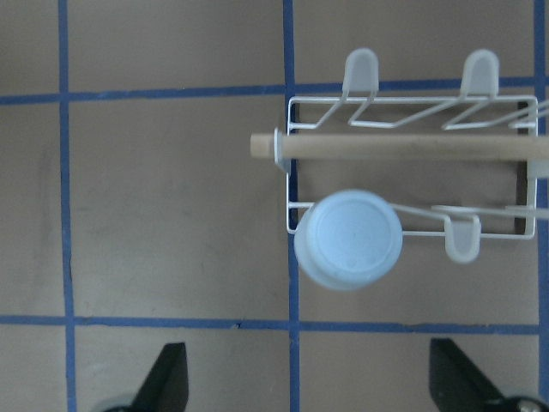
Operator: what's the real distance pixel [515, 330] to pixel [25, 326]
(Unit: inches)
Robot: Going straight from pixel [515, 330] to pixel [25, 326] covers 20 inches.
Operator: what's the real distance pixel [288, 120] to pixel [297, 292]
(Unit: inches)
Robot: Going straight from pixel [288, 120] to pixel [297, 292] covers 7 inches.
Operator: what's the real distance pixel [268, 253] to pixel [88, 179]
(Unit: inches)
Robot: Going straight from pixel [268, 253] to pixel [88, 179] covers 8 inches.
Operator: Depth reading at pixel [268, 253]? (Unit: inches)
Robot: The picture puts pixel [268, 253] at a depth of 16 inches.
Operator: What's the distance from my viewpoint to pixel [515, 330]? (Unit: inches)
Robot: From the viewpoint of this photo, pixel [515, 330] is 15 inches away.
